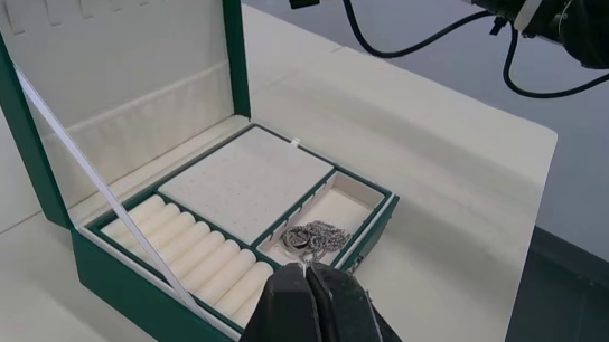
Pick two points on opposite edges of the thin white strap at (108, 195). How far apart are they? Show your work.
Real size ≈ 17.4 cm
Edge pixels: (17, 74), (200, 317)
Apparent size = sqrt((200 - 17)^2 + (317 - 74)^2) = 304 px
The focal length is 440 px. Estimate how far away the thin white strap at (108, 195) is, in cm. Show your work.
Distance from the camera = focal length * real size / apparent size = 440 * 17.4 / 304 = 25.2 cm
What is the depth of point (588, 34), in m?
0.292
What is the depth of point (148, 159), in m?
0.371
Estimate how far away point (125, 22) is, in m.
0.311
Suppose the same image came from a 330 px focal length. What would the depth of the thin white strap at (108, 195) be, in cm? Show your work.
Distance from the camera = focal length * real size / apparent size = 330 * 17.4 / 304 = 18.9 cm
